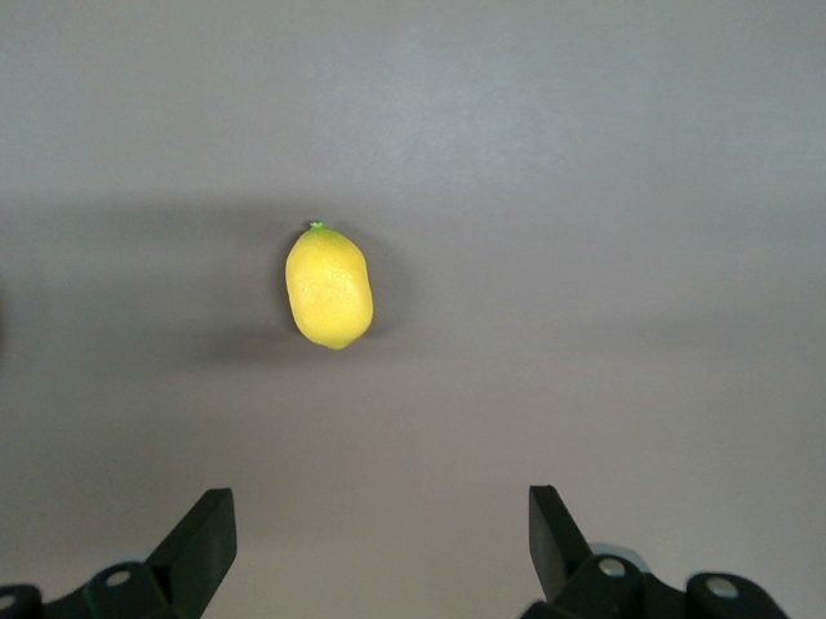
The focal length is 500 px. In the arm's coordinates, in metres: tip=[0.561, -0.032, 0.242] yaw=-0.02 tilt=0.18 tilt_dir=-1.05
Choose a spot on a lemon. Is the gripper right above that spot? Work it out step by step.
Lemon: pixel (328, 286)
Spot straight below the gripper: (372, 323)
Offset right in the image: about -0.029 m
Offset up in the image: about 0.030 m
Image right, in the arm's axes = (cos(yaw), sin(yaw)) = (cos(-0.02), sin(-0.02)) = (1.000, -0.020)
Image up, in the arm's axes = (-sin(yaw), cos(yaw)) = (0.020, 1.000)
Move = offset right * image right + offset up * image up = -0.029 * (1.000, -0.020) + 0.030 * (0.020, 1.000) = (-0.028, 0.031) m
Target = tip + move = (0.561, -0.032) + (-0.028, 0.031) = (0.533, -0.001) m
Distance to move = sqrt((-0.028)^2 + 0.031^2) = 0.042 m
Lined up (within 0.02 m)? 0.042 >= 0.02, so no
